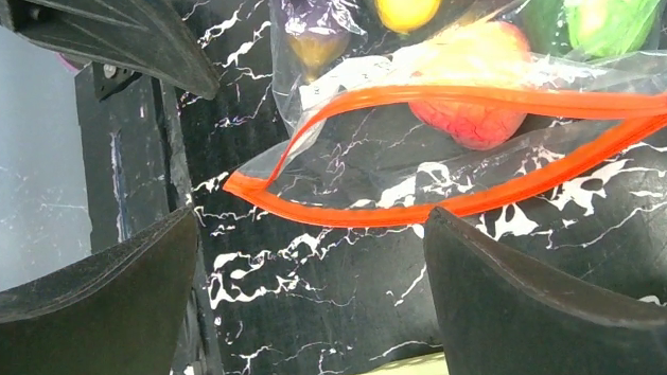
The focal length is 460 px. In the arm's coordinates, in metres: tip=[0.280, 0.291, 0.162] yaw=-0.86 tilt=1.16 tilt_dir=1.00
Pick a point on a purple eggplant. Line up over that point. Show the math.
Purple eggplant: at (313, 7)
Where the gripper would land: (447, 229)
Error right in the picture: about -0.058 m
Error up in the picture: about 0.134 m
Picture right, in the arm's axes = (cos(yaw), sin(yaw)) = (cos(-0.86), sin(-0.86)) = (0.652, -0.758)
Picture up, in the arm's axes = (-sin(yaw), cos(yaw)) = (0.758, 0.652)
Move = error right * picture right + error up * picture up = -0.058 * (0.652, -0.758) + 0.134 * (0.758, 0.652) = (0.064, 0.131) m
New position = tip + move = (0.280, 0.291) + (0.064, 0.131) = (0.344, 0.422) m
Distance to move = sqrt(0.064^2 + 0.131^2) = 0.146 m
Lined up already (within 0.02 m)? 0.146 >= 0.02, so no
